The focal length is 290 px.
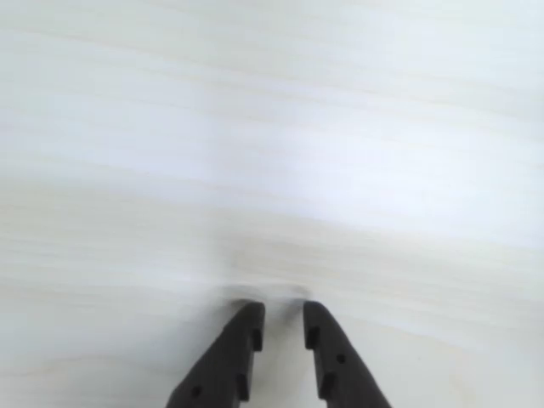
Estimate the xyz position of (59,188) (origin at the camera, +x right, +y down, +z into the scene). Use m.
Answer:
(-0.077, -0.014, 0.121)

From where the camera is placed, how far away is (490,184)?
12.6 cm

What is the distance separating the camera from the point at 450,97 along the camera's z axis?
4.94 inches

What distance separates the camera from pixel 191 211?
0.123m

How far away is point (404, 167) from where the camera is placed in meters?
0.125

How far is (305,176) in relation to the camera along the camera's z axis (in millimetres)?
124

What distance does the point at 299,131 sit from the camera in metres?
0.124

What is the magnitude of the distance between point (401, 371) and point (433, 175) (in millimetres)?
85

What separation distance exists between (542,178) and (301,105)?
4.39 inches

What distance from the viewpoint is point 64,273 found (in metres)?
0.122

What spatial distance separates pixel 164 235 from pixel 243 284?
39 millimetres

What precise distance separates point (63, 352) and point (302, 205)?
11.7cm

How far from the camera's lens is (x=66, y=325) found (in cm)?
12.2

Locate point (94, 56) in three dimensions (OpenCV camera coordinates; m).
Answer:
(-0.063, -0.068, 0.121)

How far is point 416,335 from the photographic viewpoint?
0.413 ft

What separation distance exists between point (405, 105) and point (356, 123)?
2.2 centimetres

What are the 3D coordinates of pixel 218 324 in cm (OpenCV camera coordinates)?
(-1.3, 4.3, 12.6)

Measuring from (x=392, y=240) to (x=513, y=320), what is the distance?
65mm
